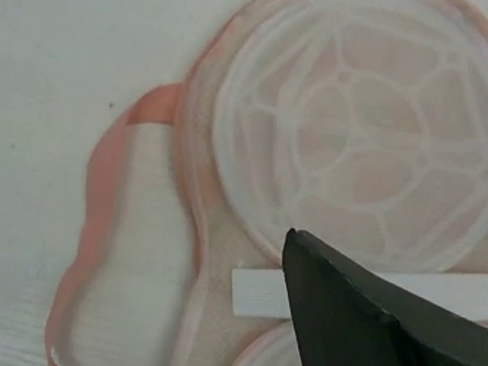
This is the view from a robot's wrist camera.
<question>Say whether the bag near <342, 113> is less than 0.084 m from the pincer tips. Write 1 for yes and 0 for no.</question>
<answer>0</answer>
